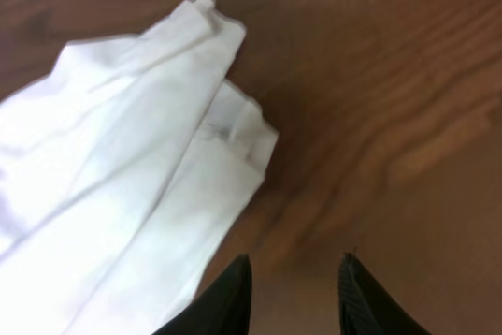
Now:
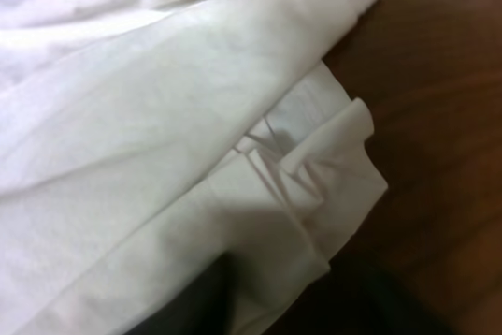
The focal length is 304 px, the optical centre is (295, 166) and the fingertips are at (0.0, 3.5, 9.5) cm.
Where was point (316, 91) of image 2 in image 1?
[227, 96]
